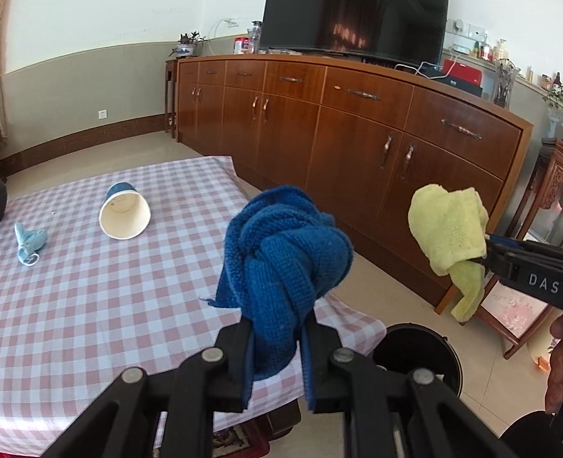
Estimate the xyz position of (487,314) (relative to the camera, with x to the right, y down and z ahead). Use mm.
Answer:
(803, 321, 746)

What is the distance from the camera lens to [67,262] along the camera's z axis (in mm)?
268

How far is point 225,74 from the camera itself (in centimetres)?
138.9

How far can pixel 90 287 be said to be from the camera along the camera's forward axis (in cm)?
24.5

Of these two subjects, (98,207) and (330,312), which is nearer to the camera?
(330,312)

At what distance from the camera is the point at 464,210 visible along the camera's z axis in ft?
0.511

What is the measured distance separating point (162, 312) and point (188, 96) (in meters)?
2.022

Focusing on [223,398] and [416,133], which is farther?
[416,133]

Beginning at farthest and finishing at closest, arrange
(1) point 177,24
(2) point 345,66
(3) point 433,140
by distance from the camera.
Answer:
(1) point 177,24, (2) point 345,66, (3) point 433,140

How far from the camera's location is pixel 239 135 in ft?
4.840

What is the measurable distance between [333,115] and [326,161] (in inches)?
8.06

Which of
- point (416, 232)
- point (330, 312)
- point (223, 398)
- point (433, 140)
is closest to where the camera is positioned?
point (223, 398)

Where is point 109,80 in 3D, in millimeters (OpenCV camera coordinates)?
(-1610, -1426, 1791)

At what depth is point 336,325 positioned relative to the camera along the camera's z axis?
25.2 centimetres

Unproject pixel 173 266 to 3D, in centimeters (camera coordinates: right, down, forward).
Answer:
(-13.0, 4.5, 29.7)

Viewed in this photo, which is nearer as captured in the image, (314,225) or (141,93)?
(314,225)

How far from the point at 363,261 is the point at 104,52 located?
2.704m

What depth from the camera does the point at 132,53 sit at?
5.869ft

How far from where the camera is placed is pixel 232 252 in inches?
4.31

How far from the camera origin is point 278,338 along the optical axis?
0.287 feet

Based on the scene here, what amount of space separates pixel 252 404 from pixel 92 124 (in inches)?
108.21

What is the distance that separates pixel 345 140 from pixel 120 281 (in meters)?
0.941

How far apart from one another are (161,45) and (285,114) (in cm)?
190.8
